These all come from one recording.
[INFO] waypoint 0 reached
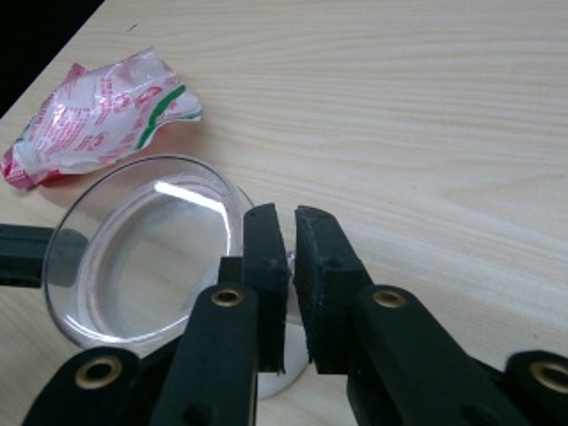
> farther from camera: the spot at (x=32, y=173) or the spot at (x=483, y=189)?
the spot at (x=32, y=173)
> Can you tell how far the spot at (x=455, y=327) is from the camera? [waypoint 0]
approx. 7 in
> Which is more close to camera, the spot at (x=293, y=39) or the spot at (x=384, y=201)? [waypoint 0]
the spot at (x=384, y=201)
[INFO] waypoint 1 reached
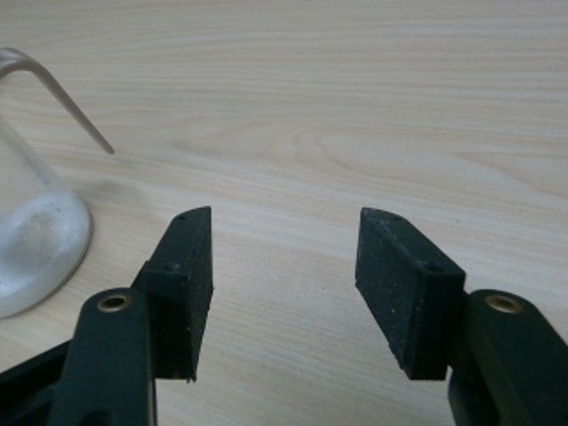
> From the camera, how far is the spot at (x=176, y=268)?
approx. 3 in
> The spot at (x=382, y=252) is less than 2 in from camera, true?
nope
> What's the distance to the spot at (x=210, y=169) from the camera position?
approx. 9 in
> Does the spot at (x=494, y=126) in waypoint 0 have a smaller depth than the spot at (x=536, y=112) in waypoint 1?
nope
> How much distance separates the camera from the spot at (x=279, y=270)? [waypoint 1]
approx. 7 in
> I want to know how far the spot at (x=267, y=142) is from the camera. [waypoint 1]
approx. 9 in
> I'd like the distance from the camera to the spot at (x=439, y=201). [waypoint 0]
approx. 9 in
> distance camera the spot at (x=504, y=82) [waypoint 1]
approx. 9 in
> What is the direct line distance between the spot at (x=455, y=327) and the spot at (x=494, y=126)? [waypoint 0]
approx. 5 in
